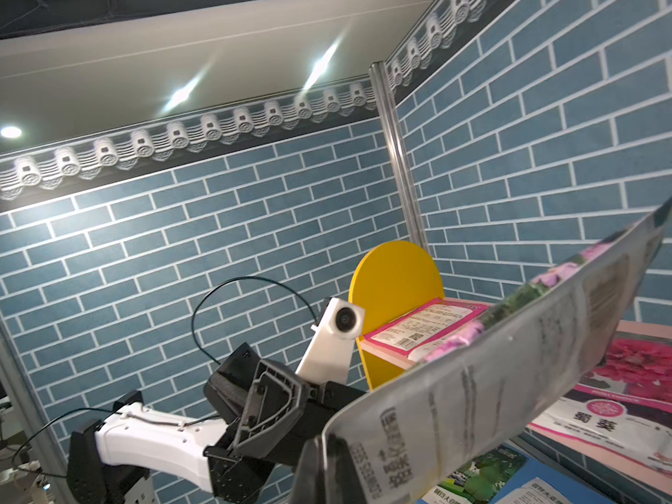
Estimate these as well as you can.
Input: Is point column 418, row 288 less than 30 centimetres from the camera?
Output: nope
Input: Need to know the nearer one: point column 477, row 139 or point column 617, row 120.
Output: point column 617, row 120
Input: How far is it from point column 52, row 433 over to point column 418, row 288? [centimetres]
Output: 85.3 centimetres
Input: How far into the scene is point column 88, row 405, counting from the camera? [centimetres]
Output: 68.3 centimetres
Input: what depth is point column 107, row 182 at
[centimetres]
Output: 68.1 centimetres
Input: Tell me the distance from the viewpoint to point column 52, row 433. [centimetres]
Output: 65.8 centimetres
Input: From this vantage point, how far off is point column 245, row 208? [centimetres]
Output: 77.7 centimetres
